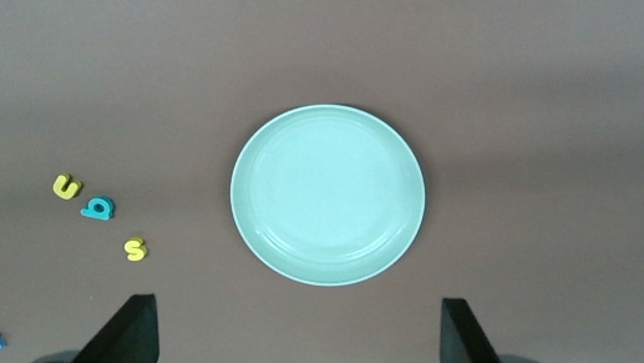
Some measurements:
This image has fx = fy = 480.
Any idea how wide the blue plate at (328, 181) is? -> 20.0 centimeters
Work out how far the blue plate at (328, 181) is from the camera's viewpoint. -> 51.3 centimeters
